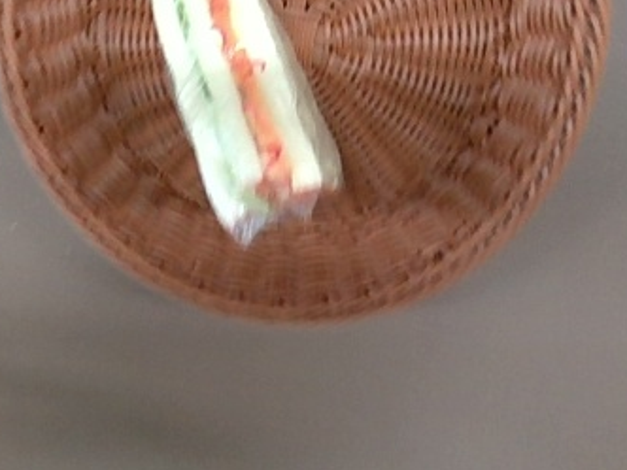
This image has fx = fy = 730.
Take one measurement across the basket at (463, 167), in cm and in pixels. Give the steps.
Physical size ≈ 29.0 cm
Edges: (0, 84), (595, 84)
Size in the image = 595 - 0 = 595 px
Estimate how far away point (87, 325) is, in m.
0.486
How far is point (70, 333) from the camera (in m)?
0.489
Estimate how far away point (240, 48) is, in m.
0.324
